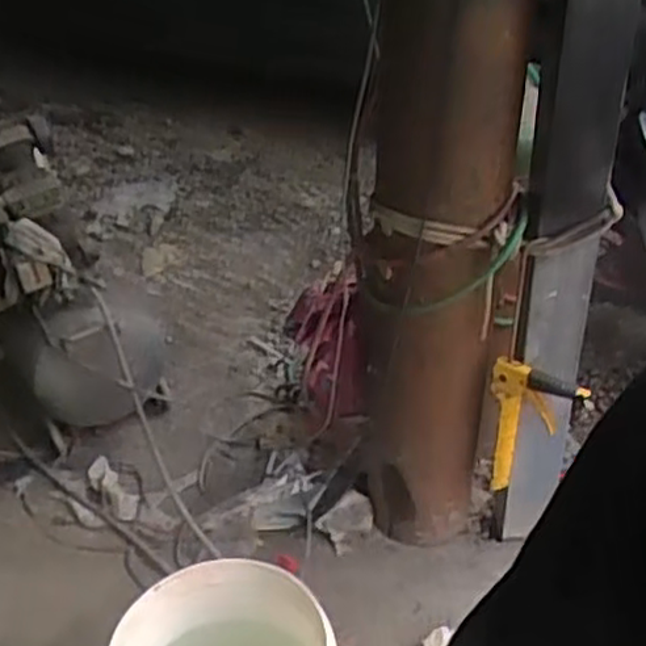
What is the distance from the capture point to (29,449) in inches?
84.29

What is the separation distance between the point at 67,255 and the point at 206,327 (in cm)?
73.2

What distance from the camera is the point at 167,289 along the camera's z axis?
9.042ft

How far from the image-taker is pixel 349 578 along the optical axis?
5.840ft

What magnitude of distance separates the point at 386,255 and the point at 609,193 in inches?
14.19

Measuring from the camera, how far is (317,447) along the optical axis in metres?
1.964

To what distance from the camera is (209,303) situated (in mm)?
2663

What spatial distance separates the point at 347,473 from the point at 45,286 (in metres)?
0.734

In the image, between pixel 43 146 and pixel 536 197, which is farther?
pixel 43 146

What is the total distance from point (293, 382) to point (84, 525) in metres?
0.643

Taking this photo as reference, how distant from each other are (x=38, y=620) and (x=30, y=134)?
3.503ft

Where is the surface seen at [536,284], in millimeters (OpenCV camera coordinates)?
(349, -63, 1408)

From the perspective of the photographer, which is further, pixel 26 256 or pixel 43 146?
pixel 43 146

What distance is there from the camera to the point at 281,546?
5.969 feet

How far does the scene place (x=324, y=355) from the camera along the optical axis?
1.748 metres

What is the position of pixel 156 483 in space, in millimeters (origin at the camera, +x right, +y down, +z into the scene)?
(-368, 360, 1994)

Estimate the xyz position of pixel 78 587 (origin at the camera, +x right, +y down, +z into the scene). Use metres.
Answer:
(-0.482, 0.524, 1.780)

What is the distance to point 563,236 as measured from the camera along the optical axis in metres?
1.343

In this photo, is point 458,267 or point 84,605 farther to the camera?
point 84,605

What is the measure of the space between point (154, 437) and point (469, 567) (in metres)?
0.806

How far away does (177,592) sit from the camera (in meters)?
1.301

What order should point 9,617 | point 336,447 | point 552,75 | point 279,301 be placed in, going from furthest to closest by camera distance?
point 279,301 → point 336,447 → point 9,617 → point 552,75

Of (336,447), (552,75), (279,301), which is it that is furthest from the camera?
(279,301)
